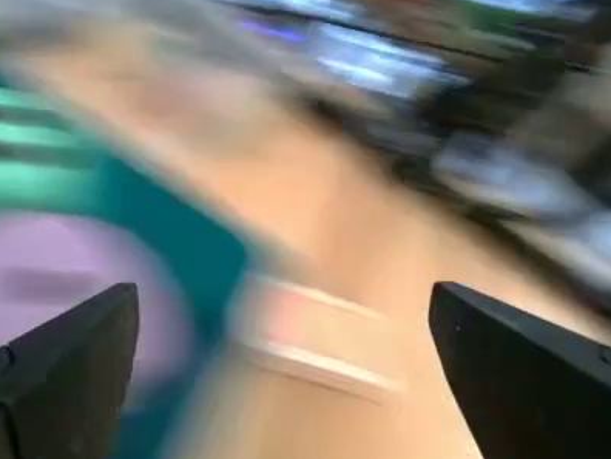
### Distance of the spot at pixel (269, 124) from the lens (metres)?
0.53 m.

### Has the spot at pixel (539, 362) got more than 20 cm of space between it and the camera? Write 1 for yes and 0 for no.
0

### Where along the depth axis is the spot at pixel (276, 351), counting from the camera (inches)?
12 in.

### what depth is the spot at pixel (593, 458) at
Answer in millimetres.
70 mm.

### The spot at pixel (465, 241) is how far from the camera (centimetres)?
59 cm.

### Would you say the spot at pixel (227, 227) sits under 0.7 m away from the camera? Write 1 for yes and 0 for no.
1

